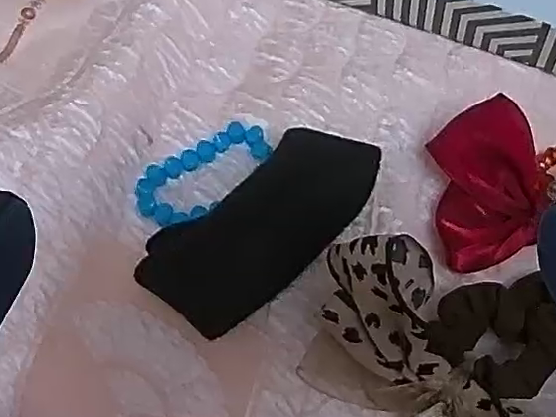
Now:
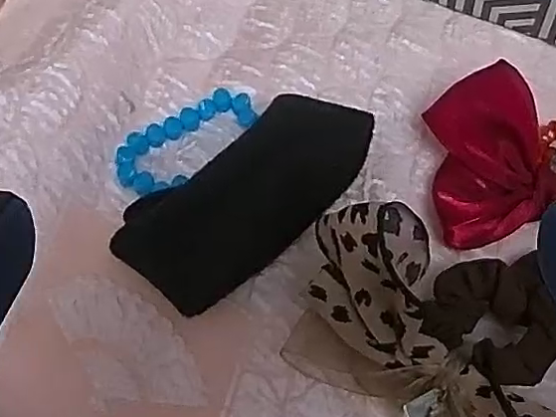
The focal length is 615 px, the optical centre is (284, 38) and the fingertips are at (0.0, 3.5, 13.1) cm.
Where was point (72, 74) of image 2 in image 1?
[93, 110]
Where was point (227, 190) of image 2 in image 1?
[243, 220]
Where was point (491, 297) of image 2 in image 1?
[492, 316]
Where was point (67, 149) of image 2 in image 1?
[90, 182]
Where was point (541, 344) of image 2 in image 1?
[539, 360]
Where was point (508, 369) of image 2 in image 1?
[508, 384]
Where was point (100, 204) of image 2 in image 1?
[123, 234]
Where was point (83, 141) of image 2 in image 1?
[105, 174]
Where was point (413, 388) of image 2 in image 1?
[419, 402]
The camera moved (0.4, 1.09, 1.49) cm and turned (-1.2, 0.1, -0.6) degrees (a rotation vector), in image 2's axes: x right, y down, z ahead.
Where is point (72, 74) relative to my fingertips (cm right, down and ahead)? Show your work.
Same point in image 1: (93, 110)
Lens distortion: too large to triangulate
Estimated depth ~ 27.1 cm
Right of the camera ~ -9.8 cm
Down from the camera ~ 1.6 cm
From the fingertips = (right, down, depth) - fingertips = (-9.8, 1.6, 27.1) - (0.0, 3.5, 13.1) = (-9.8, -1.9, 14.0) cm
Is that point where the fingertips would close? no
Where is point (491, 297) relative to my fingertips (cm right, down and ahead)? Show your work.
Same point in image 1: (492, 316)
Lens distortion: too large to triangulate
Estimated depth ~ 19.9 cm
Right of the camera ~ 7.5 cm
Down from the camera ~ 9.3 cm
From the fingertips = (right, down, depth) - fingertips = (7.5, 9.3, 19.9) - (0.0, 3.5, 13.1) = (7.5, 5.8, 6.8) cm
Is that point where the fingertips would close? no
